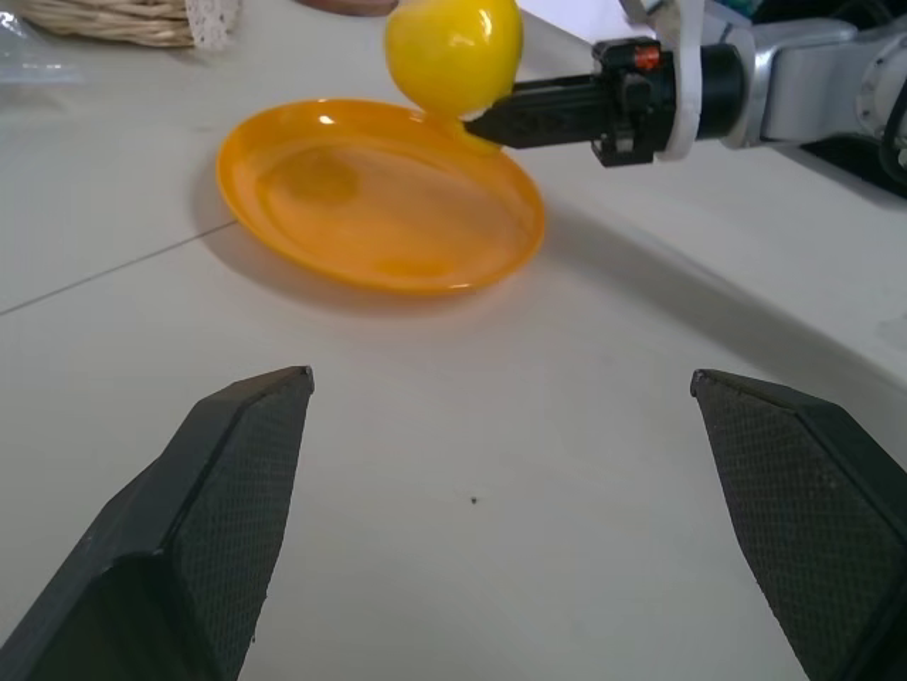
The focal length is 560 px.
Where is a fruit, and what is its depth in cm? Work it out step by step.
Position in the image: (454, 50)
Opposite edges: (387, 59), (519, 59)
Span in pixels = 519 - 387 = 132 px
Physical span ≈ 6.2 cm
Distance from the camera = focal length × physical span / span in pixels = 560 × 6.2 / 132 = 26.3 cm
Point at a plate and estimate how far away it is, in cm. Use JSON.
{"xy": [353, 212], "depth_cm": 33.4}
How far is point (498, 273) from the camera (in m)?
0.304
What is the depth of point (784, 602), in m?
0.073
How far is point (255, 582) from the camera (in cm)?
7.4
